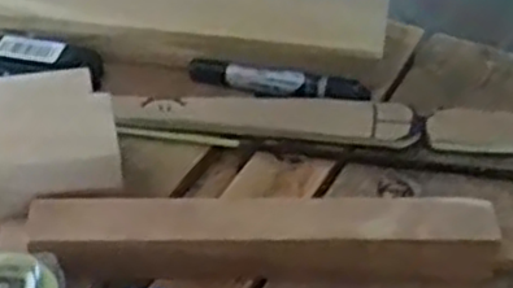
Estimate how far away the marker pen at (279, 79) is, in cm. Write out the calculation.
Edge pixels: (188, 71), (371, 96)
True size parallel to the image plane ≈ 13.8 cm
Apparent size = √((371 - 188)² + (96 - 71)²) = 185 px
Focal length ≈ 900 px
Distance = focal length × true size / apparent size = 900 × 13.8 / 185 = 67.1 cm
